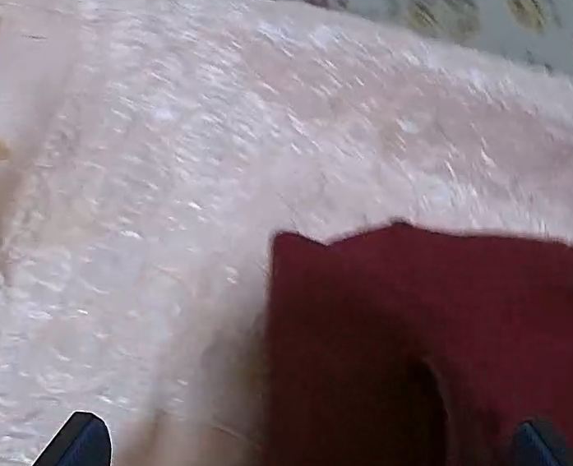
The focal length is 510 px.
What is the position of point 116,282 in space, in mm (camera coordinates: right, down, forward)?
(-75, 20, 213)

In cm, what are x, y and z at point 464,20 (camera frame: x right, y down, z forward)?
(10.5, -13.1, 27.3)

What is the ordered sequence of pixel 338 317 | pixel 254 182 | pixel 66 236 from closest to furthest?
1. pixel 338 317
2. pixel 66 236
3. pixel 254 182

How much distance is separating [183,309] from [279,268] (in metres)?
0.05

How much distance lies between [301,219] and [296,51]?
92 mm

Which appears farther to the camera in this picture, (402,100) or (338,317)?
(402,100)

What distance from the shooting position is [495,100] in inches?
9.81

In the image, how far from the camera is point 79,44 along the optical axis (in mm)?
250

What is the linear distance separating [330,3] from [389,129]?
0.293 ft

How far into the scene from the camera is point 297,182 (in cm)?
25.9

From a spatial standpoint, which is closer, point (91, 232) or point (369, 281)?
point (369, 281)

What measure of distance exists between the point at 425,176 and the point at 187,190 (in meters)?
0.13

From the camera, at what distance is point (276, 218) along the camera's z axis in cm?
24.1

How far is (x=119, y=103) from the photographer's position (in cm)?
25.4

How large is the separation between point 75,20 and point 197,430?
0.746 feet

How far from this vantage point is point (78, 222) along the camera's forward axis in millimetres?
225

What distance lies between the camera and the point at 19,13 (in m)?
0.24

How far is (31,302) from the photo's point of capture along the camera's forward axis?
0.20 m

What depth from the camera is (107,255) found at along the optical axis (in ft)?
0.73

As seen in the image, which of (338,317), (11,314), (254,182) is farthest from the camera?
(254,182)

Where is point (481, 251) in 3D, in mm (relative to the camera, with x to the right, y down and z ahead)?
(88, 7, 217)

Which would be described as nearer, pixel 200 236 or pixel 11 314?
pixel 11 314

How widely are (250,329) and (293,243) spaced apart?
0.04m
